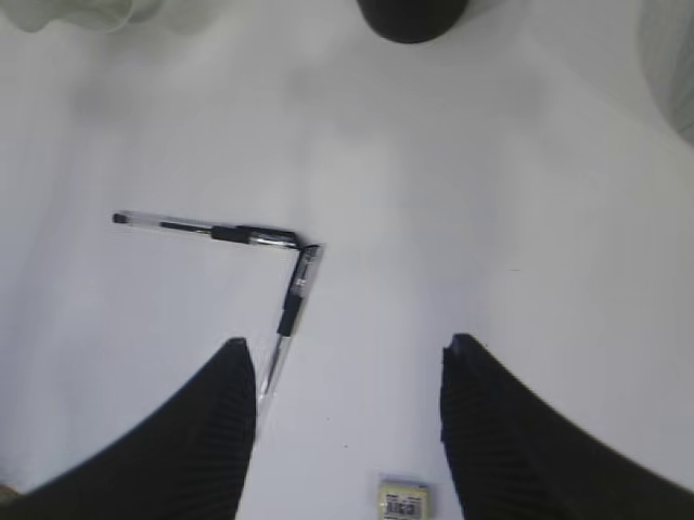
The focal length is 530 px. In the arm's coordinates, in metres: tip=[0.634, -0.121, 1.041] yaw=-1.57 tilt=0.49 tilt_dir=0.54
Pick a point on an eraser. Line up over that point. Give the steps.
Eraser: at (403, 502)
Where the gripper would land: (434, 273)
Offset right in the picture ≈ -0.018 m
Offset up in the picture ≈ -0.147 m
Picture right, in the arm's axes = (cos(yaw), sin(yaw)) = (cos(-1.57), sin(-1.57)) = (0.001, -1.000)
Picture up, in the arm's axes = (-sin(yaw), cos(yaw)) = (1.000, 0.001)
Move = offset right * picture right + offset up * picture up = -0.018 * (0.001, -1.000) + (-0.147) * (1.000, 0.001) = (-0.147, 0.018) m
Goal = tip + move = (0.634, -0.121) + (-0.147, 0.018) = (0.487, -0.103) m
Distance to move = sqrt((-0.147)^2 + 0.018^2) = 0.148 m
Lined up to begin with (within 0.02 m)? 0.148 >= 0.02, so no
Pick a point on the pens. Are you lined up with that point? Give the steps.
Pens: at (207, 230)
Where the gripper would land: (434, 273)
Offset right in the picture ≈ -0.169 m
Offset up in the picture ≈ 0.029 m
Picture right, in the arm's axes = (cos(yaw), sin(yaw)) = (cos(-1.57), sin(-1.57)) = (0.001, -1.000)
Picture up, in the arm's axes = (-sin(yaw), cos(yaw)) = (1.000, 0.001)
Move = offset right * picture right + offset up * picture up = -0.169 * (0.001, -1.000) + 0.029 * (1.000, 0.001) = (0.029, 0.169) m
Goal = tip + move = (0.634, -0.121) + (0.029, 0.169) = (0.663, 0.048) m
Distance to move = sqrt(0.029^2 + 0.169^2) = 0.171 m
Lined up (within 0.02 m)? 0.171 >= 0.02, so no
